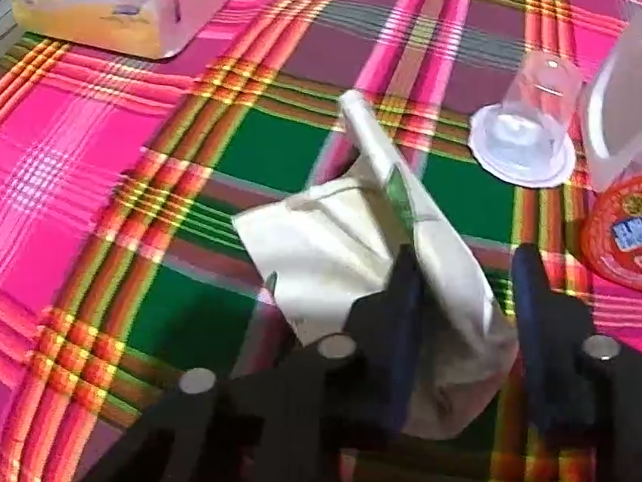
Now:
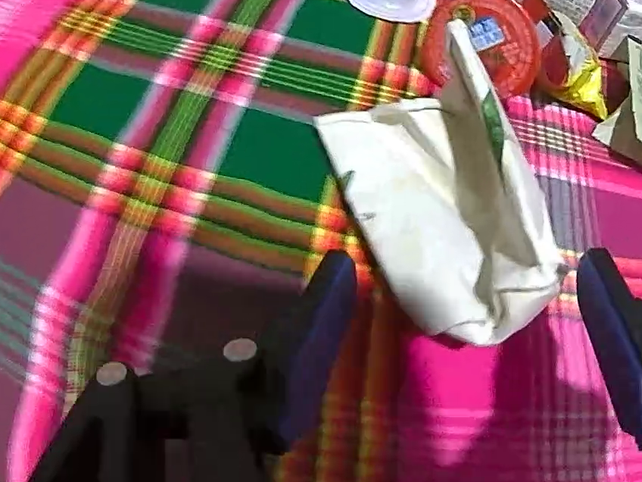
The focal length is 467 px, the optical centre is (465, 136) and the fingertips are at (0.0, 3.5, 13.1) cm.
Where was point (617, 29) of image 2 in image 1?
out of view
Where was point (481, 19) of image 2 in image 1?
out of view
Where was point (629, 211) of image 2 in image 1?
out of view
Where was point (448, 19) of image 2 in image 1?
[617, 208]
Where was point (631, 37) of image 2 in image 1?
out of view
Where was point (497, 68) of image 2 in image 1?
out of view
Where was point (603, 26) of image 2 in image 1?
out of view
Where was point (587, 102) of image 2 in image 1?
out of view
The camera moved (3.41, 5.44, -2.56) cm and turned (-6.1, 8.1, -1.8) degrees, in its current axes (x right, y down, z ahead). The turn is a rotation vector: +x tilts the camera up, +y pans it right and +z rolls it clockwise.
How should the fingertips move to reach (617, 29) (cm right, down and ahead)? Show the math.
In image 1: out of view, so can't triangulate
Depth ≈ 23.4 cm
Right of the camera ≈ 8.1 cm
Down from the camera ≈ -5.7 cm
From the fingertips = (right, down, depth) - fingertips = (8.1, -5.7, 23.4) - (0.0, 3.5, 13.1) = (8.1, -9.2, 10.3) cm
Between the fingers? no
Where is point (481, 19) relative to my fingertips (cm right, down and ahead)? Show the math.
In image 1: out of view, so can't triangulate
Depth ≈ 17.5 cm
Right of the camera = (x - centre x) * depth / focal length = (481 - 465) * 17.5 / 467 = 0.6 cm
Down from the camera = (y - centre y) * depth / focal length = (19 - 136) * 17.5 / 467 = -4.4 cm
From the fingertips = (right, down, depth) - fingertips = (0.6, -4.4, 17.5) - (0.0, 3.5, 13.1) = (0.6, -7.9, 4.4) cm
Between the fingers? no
